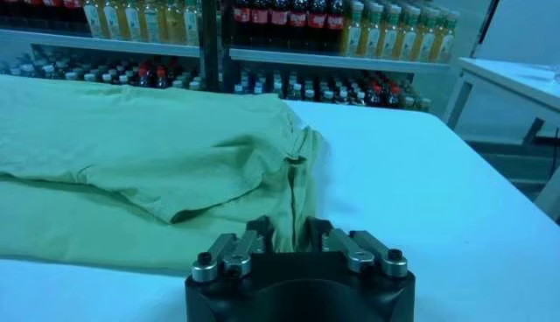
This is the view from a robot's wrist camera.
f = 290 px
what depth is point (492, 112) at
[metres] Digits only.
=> 2.137
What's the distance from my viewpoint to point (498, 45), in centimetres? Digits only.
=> 194.1
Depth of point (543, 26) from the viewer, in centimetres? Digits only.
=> 187.3
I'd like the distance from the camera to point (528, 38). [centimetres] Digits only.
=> 191.4
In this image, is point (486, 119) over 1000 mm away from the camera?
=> Yes.
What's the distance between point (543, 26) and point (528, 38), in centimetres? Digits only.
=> 9.2
